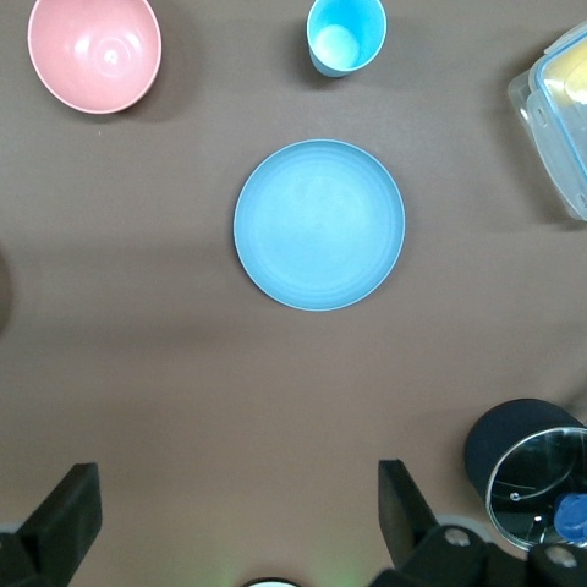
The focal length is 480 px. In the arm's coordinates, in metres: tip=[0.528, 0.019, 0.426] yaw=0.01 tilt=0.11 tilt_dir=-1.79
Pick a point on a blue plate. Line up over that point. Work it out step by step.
Blue plate: pixel (319, 219)
Going straight down, the gripper lands at: (268, 267)
Error right in the image ≈ 0.064 m
Error up in the image ≈ 0.057 m
Image right, in the arm's axes = (cos(yaw), sin(yaw)) = (cos(0.01), sin(0.01)) = (1.000, 0.010)
Image up, in the arm's axes = (-sin(yaw), cos(yaw)) = (-0.010, 1.000)
Move = error right × image right + error up × image up = 0.064 × (1.000, 0.010) + 0.057 × (-0.010, 1.000) = (0.063, 0.058) m
Target = tip + move = (0.528, 0.019) + (0.063, 0.058) = (0.591, 0.077) m
Distance to move = √(0.063² + 0.058²) = 0.086 m
Lined up already (within 0.02 m)? 0.086 ≥ 0.02, so no
